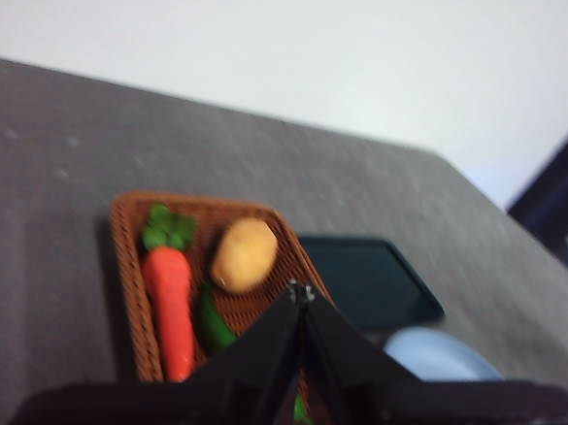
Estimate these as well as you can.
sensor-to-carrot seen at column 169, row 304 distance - 383 millimeters
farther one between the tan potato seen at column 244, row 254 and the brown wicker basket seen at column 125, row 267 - the tan potato
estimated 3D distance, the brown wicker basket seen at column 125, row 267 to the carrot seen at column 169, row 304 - 48 millimeters
